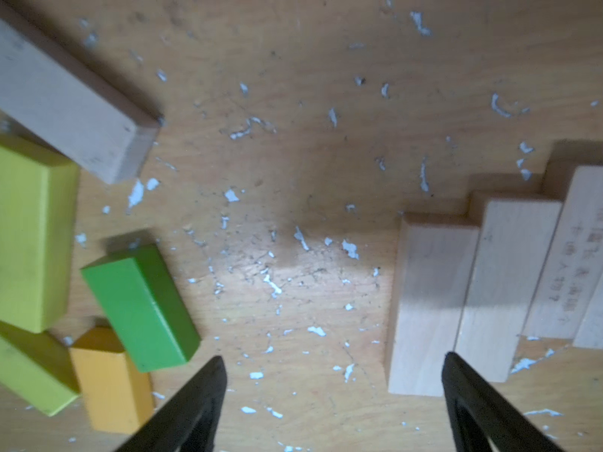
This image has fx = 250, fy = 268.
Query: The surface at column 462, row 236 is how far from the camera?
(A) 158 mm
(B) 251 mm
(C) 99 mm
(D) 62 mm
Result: (C)
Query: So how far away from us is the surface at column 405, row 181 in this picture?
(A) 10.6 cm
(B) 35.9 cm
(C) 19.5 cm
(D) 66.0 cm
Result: (A)
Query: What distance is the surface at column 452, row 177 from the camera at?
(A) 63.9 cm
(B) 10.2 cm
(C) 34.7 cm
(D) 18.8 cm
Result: (B)
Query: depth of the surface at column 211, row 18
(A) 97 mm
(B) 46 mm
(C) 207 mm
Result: (A)
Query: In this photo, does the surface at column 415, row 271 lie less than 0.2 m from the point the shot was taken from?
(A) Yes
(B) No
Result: (A)
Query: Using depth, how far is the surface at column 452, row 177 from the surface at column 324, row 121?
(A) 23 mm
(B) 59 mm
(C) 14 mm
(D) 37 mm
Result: (B)
